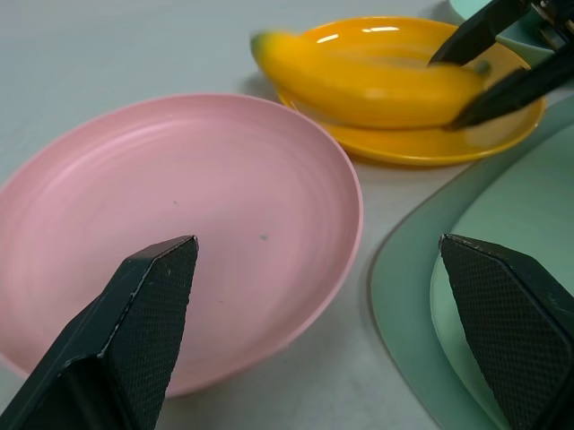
Q1. i need the depth for the point at (385, 88)
Use centimetres. A rough figure will do.
A1. 23

Q2. Distance of the point at (169, 356) from the lens? Use centimetres. A rough figure will do.
A2. 8

Q3. What's the range from the camera to the point at (407, 151)? Use centimetres. A rough figure will do.
A3. 23

Q4. How far is the point at (169, 356) to the point at (385, 88)? Use centimetres. A rough figure will do.
A4. 21

Q5. Which is the more faraway one, the point at (321, 176) or the point at (55, 298)?
A5. point at (321, 176)

Q6. For the point at (16, 230) and the point at (491, 255), whose distance to the camera is larger?
A6. point at (16, 230)

Q7. dist the point at (55, 298) to the point at (491, 255)? Use centimetres. A rough figure will do.
A7. 19

Q8. How far does the point at (321, 176) sit from the point at (16, 230)? Use centimetres. A rough figure will do.
A8. 17

